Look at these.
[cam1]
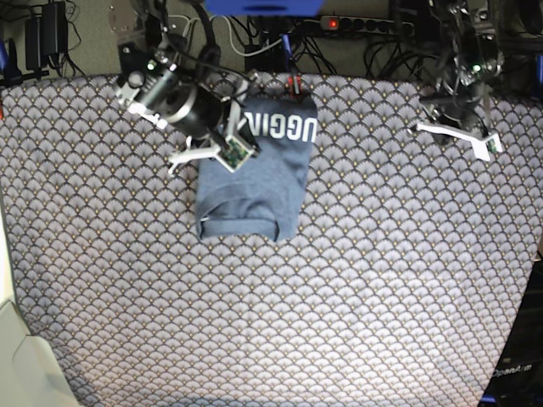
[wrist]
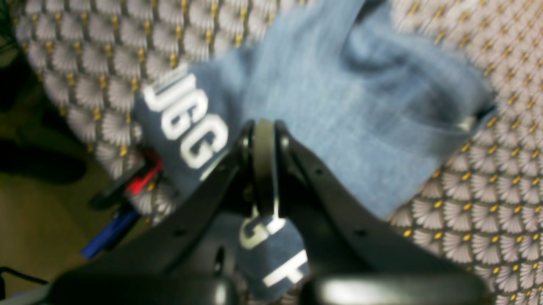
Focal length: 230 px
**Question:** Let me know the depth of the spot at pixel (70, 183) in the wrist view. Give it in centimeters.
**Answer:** 82.1 cm.

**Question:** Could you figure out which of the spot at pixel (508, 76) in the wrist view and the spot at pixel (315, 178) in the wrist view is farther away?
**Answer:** The spot at pixel (508, 76) in the wrist view.

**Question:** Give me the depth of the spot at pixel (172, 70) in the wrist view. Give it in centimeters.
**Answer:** 20.7 cm.

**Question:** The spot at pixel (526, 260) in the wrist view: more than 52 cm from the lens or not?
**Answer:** Nope.

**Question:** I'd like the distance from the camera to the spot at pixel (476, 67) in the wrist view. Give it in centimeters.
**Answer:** 22.6 cm.

